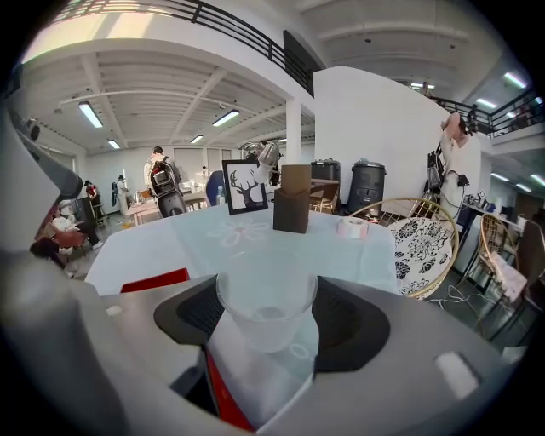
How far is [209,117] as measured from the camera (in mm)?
3018

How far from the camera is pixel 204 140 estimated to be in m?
4.604

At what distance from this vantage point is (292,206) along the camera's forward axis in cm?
29.2

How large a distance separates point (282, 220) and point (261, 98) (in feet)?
11.084

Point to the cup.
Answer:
(266, 311)

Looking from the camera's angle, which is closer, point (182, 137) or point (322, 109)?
point (322, 109)

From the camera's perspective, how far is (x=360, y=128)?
1966mm

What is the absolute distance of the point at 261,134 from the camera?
4650 mm

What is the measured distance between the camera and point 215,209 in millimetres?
499

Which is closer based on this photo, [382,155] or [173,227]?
[173,227]

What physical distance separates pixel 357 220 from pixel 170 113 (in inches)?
172.82

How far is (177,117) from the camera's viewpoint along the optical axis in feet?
8.697

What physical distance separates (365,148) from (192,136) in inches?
228.92

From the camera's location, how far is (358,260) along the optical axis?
0.191 metres

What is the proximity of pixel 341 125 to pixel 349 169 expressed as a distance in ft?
3.167

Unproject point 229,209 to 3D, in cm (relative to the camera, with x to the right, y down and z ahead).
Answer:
(-14.3, -1.6, 43.6)

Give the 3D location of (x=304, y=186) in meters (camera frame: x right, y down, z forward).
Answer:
(0.086, -0.072, 0.316)

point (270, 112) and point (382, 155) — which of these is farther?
point (270, 112)
